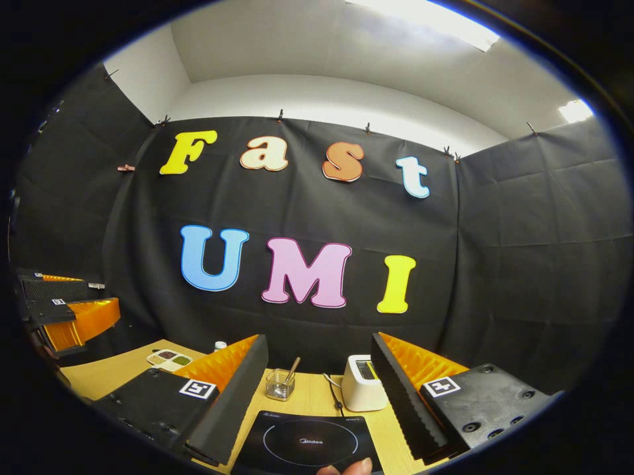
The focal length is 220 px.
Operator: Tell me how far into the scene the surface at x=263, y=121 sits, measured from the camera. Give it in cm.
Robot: 112.3
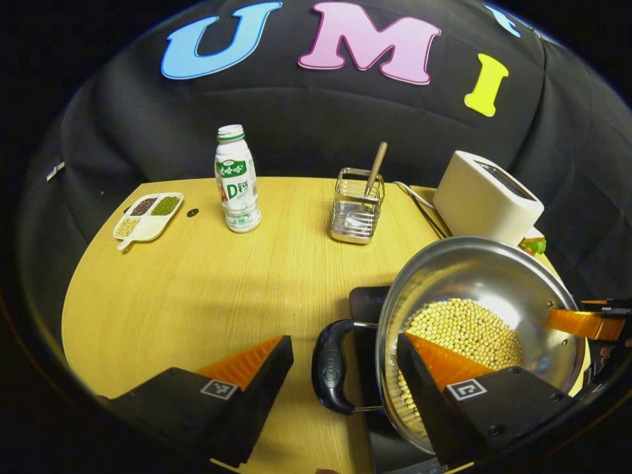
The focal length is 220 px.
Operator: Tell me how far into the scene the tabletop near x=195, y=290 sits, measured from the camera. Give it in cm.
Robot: 28.4
